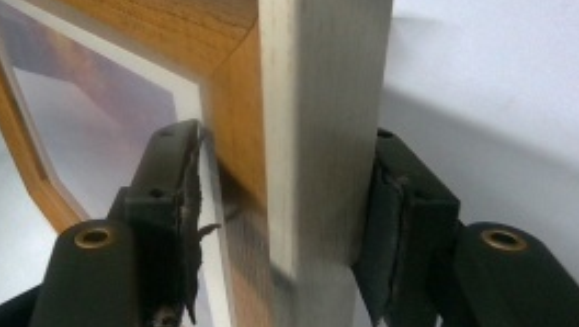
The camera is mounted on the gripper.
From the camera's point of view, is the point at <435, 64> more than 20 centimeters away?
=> yes
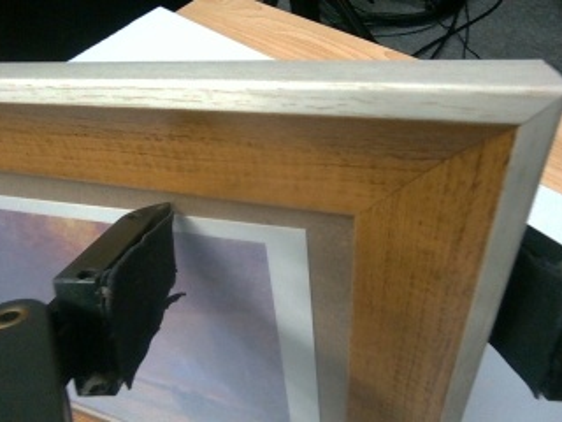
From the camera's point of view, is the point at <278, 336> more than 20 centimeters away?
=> no
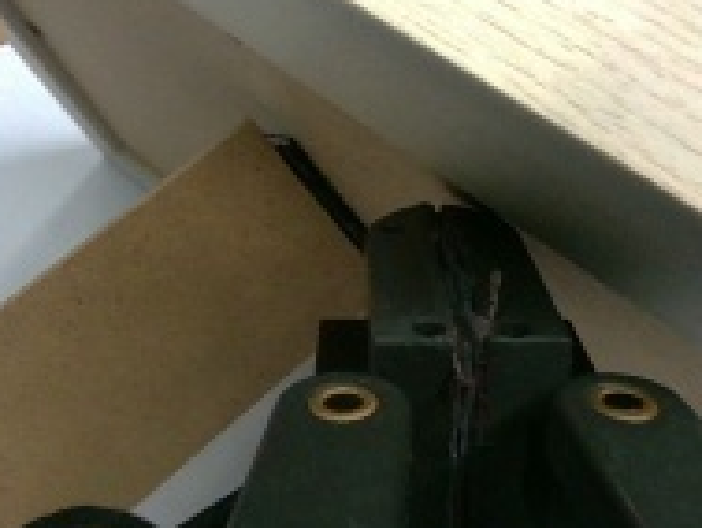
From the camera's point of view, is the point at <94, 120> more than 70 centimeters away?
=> no
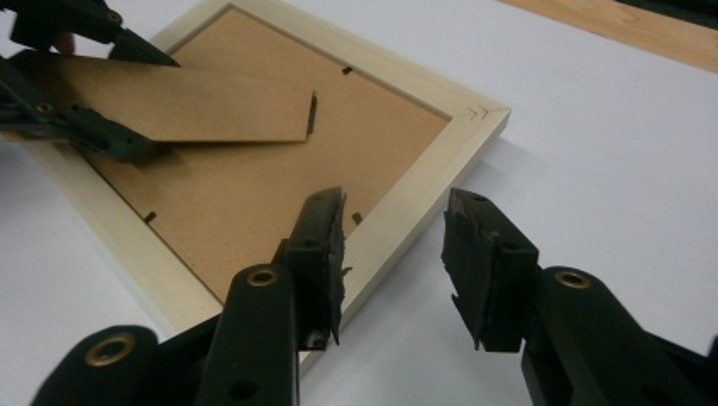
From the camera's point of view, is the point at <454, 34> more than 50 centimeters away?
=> no
